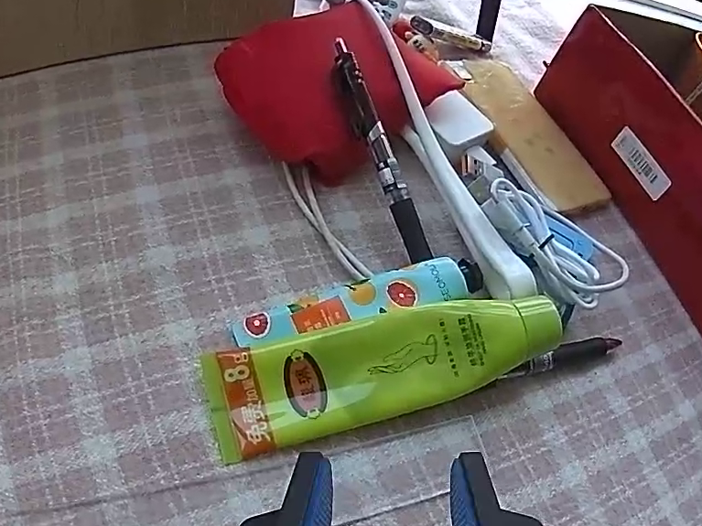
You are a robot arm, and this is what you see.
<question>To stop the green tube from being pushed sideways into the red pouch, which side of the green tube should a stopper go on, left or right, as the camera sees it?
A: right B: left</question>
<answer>B</answer>
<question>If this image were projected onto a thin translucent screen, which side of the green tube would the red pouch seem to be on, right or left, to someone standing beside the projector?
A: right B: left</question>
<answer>B</answer>
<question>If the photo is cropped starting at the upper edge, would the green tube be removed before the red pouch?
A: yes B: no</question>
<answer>B</answer>
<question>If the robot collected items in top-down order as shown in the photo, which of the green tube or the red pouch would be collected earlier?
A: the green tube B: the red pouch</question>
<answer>B</answer>
